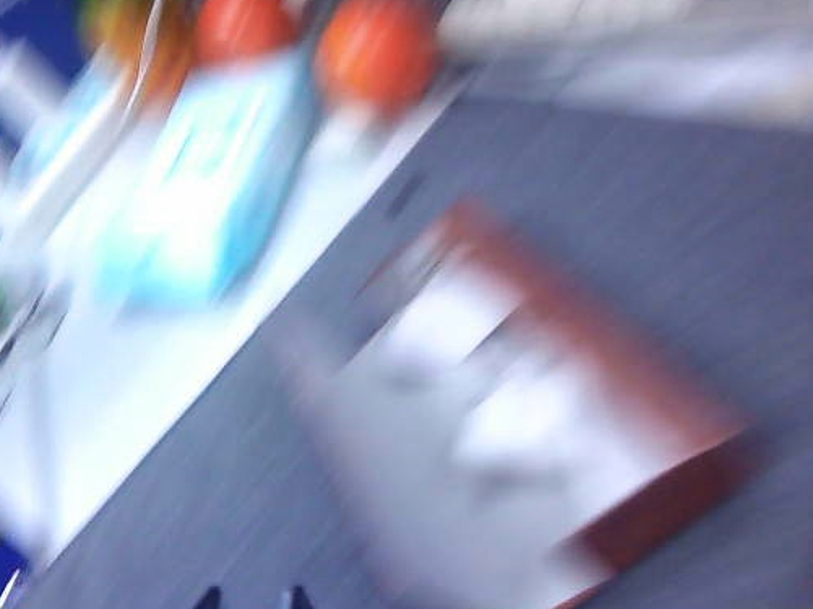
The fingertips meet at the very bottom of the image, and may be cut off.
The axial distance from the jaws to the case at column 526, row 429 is 5 inches.
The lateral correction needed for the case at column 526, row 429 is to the right.
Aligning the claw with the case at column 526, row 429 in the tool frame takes 3 inches right and 3 inches down.
